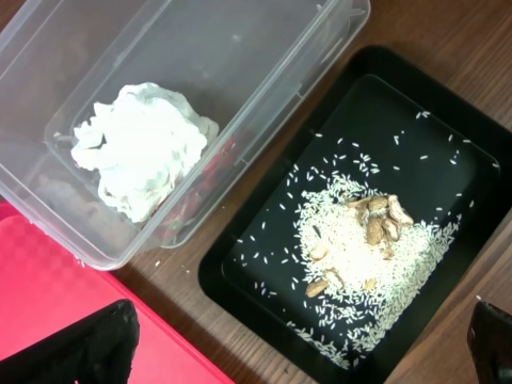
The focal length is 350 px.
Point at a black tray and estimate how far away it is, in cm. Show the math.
Position in the image: (383, 91)
Endpoints: (273, 346), (459, 98)
Size in the image = √((459 - 273)² + (346 - 98)²) = 310 px
Real size ≈ 27.2 cm
Depth = focal length × real size / size in the image = 350 × 27.2 / 310 = 30.7 cm
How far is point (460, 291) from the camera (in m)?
0.33
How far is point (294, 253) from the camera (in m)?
0.33
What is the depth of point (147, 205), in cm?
32.4
